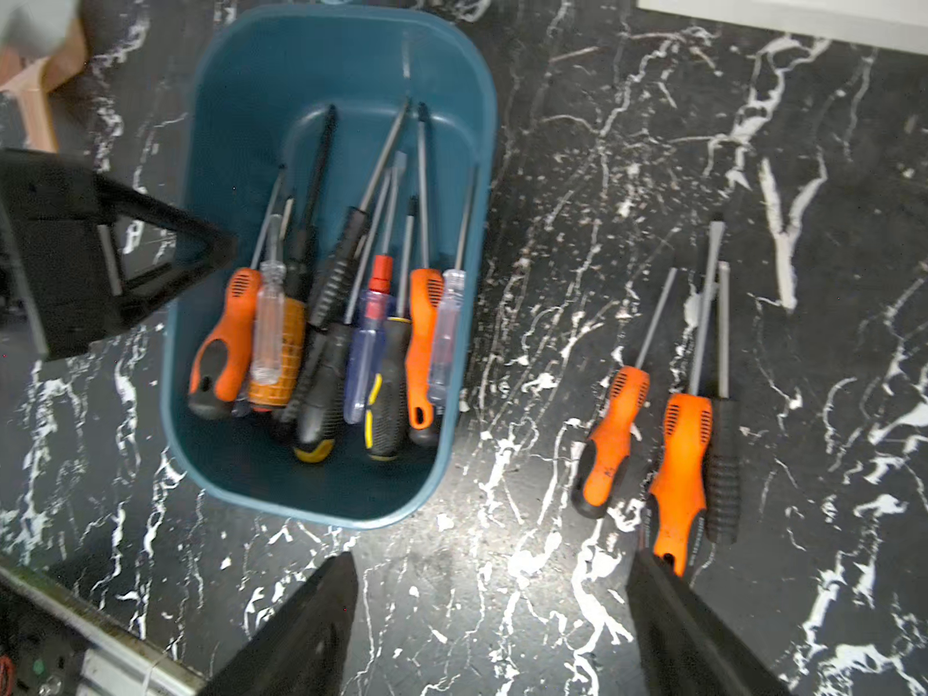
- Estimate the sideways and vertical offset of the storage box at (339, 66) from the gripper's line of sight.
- left: 9.8 cm / up: 12.7 cm
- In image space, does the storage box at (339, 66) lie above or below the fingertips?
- above
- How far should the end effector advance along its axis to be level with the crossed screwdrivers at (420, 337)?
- 14.8 cm
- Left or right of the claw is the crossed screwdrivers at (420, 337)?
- left
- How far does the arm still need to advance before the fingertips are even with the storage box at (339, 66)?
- 22.2 cm
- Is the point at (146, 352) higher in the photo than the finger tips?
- yes
